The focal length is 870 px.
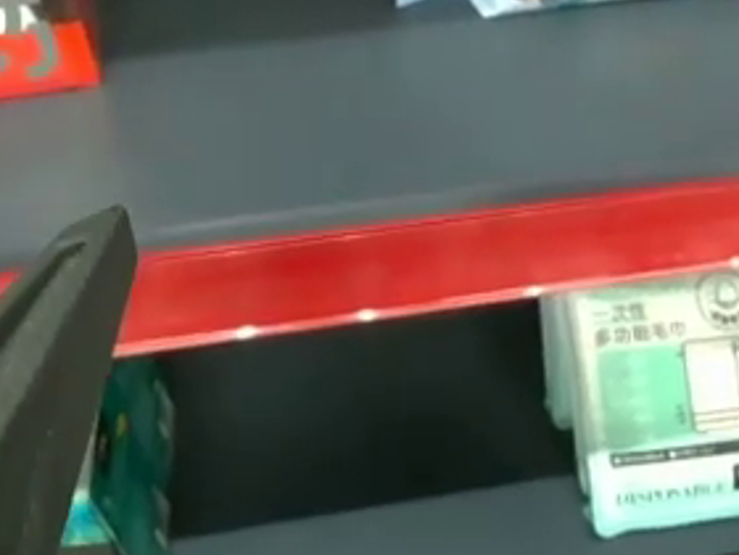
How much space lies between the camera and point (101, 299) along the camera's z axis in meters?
0.118

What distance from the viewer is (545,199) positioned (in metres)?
0.351

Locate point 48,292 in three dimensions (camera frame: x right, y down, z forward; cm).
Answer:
(-4.0, 0.2, 10.9)

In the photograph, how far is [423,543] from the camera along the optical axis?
684 mm

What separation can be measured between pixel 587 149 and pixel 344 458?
44.4cm

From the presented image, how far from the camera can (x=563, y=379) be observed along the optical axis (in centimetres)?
70.0

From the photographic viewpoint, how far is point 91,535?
21.56 inches

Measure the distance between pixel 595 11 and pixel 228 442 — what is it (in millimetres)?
482

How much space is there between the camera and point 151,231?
343 mm

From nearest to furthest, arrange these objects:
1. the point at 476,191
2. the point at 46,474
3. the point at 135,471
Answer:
the point at 46,474
the point at 476,191
the point at 135,471

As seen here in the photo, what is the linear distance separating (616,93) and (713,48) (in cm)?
6.6

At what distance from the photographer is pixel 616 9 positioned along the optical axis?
1.462 feet

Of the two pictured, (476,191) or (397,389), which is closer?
(476,191)

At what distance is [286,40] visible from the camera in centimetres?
43.5

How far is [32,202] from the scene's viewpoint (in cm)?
36.1

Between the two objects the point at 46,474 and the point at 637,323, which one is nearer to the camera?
the point at 46,474

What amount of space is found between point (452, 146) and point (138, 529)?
1.284ft

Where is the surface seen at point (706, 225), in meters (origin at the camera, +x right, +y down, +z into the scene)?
(0.142, -0.021, 0.358)

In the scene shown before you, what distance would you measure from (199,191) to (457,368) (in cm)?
46.2

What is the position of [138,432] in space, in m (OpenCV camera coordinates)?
(-0.169, 0.114, 0.647)

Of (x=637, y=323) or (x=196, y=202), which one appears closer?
(x=196, y=202)

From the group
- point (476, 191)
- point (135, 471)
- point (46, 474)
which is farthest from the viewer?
point (135, 471)

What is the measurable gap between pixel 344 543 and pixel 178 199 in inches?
16.42
